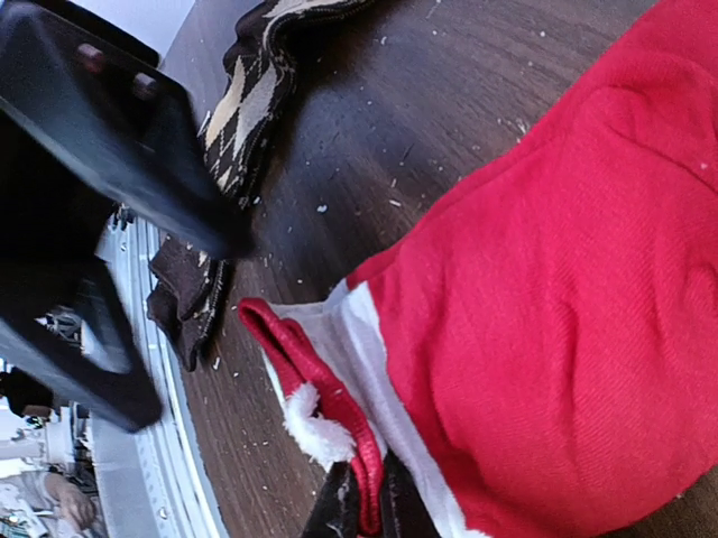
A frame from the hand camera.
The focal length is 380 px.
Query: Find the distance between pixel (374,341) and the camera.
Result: 10 cm
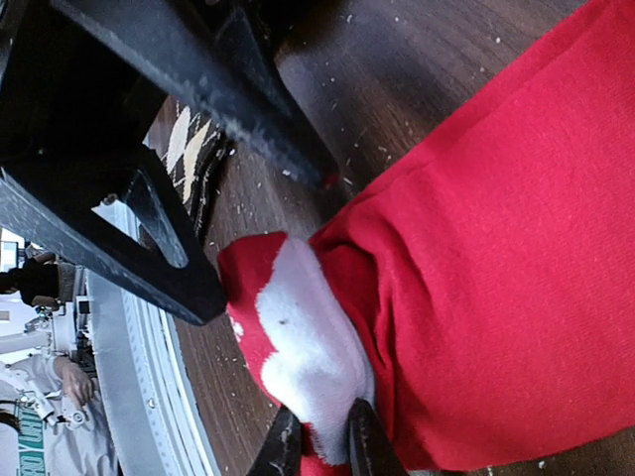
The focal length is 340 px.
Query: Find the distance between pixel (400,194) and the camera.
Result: 9 cm
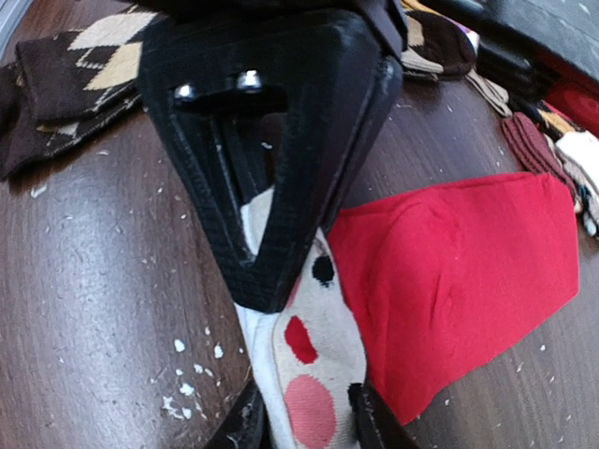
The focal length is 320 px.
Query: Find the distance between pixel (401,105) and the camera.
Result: 17 cm
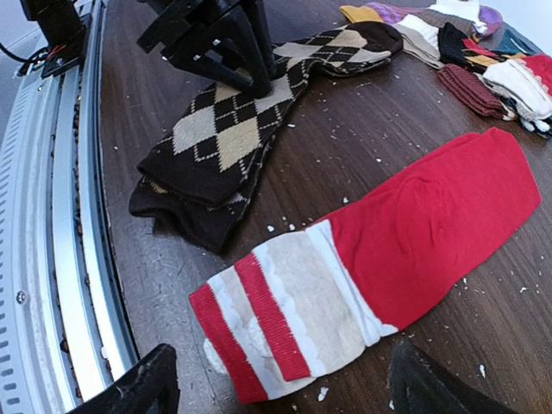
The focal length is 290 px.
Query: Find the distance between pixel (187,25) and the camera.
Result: 15 cm
